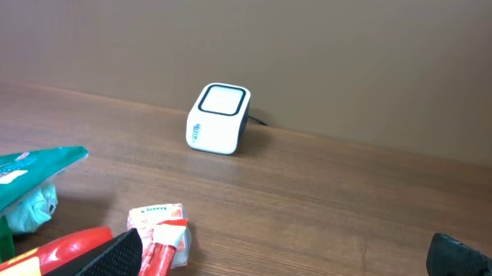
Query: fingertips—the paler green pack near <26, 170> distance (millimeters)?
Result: About 315 millimeters.
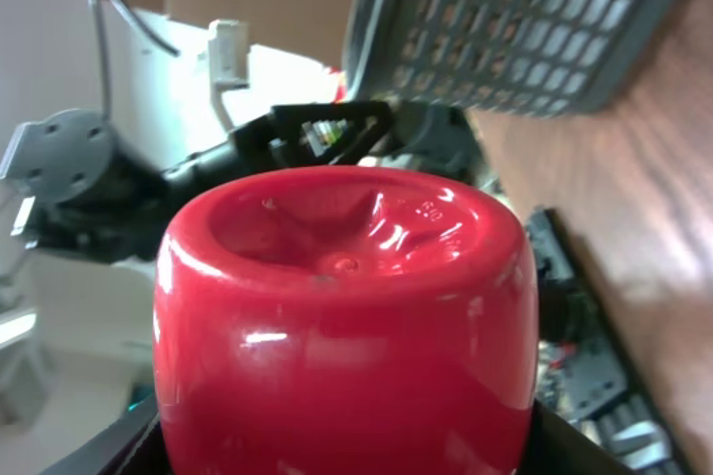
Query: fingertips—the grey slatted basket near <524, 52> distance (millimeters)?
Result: About 439 millimeters.
